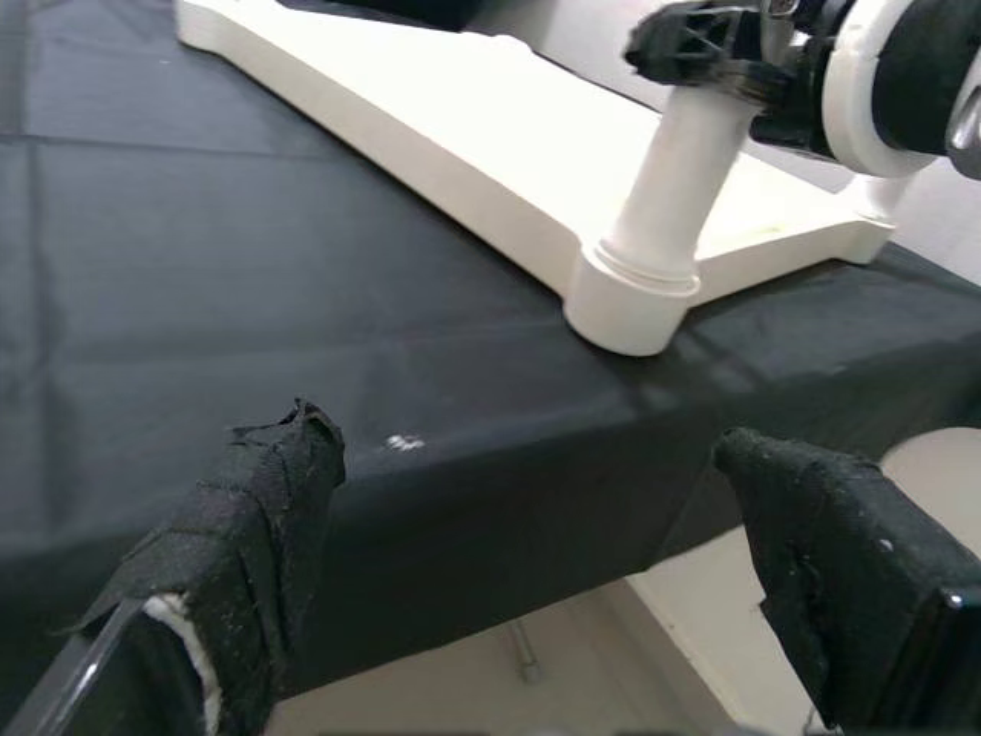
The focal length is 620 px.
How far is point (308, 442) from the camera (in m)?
0.090
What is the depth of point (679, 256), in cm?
24.8
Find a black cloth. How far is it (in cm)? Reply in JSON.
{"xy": [209, 264], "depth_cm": 22.7}
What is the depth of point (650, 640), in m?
0.921
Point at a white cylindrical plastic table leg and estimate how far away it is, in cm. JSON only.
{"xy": [635, 279], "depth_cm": 24.6}
